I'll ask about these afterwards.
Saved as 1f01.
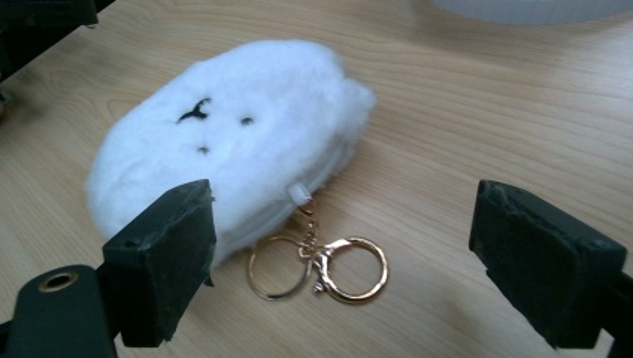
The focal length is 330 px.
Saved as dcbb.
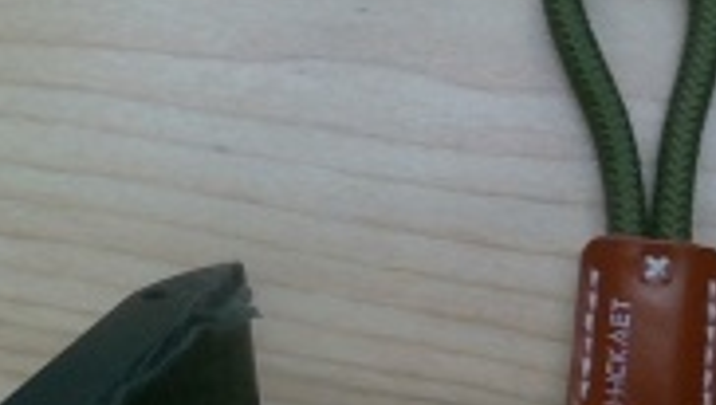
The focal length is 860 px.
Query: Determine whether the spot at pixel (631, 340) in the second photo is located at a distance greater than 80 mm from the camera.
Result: Yes.
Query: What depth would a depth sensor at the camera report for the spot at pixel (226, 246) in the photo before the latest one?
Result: Around 132 mm.
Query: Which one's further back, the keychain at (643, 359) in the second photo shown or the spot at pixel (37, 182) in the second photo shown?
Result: The spot at pixel (37, 182) in the second photo shown.
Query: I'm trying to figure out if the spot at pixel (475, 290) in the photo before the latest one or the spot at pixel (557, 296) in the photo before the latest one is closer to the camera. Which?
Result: The spot at pixel (557, 296) in the photo before the latest one.
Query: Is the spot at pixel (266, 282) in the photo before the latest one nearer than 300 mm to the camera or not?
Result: Yes.
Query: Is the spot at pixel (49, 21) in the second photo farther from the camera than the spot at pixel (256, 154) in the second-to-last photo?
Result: Yes.
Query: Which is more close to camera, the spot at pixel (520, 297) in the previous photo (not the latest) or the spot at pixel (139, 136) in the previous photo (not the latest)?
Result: The spot at pixel (520, 297) in the previous photo (not the latest).
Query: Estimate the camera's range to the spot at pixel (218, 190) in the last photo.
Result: Around 168 mm.
